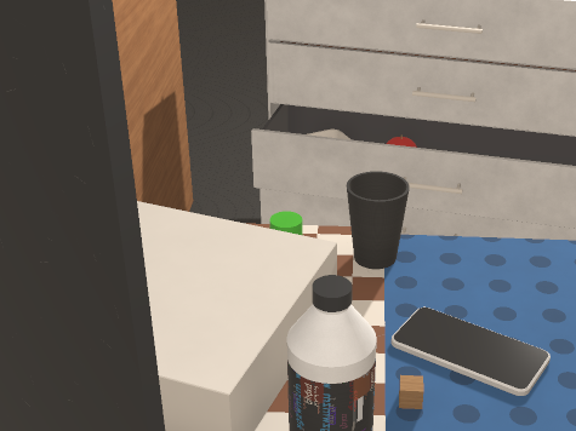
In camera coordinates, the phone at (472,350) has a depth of 33 inches.
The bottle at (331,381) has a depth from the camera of 26 inches.
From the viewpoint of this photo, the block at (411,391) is 31 inches away.
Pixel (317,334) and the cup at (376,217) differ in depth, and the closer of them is pixel (317,334).
